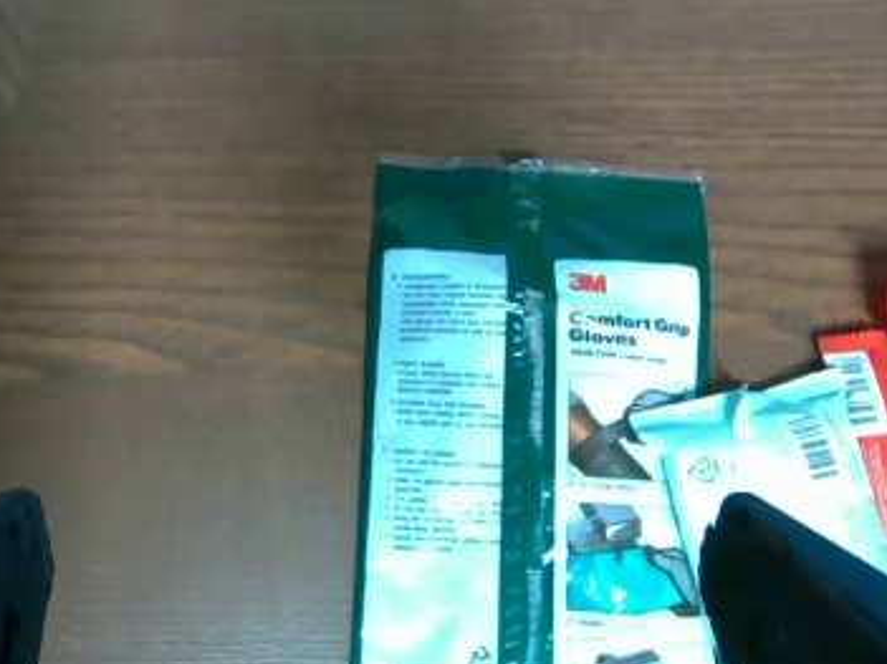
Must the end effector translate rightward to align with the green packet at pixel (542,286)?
yes
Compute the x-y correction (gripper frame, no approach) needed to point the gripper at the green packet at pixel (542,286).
7.0 cm to the right and 8.8 cm down
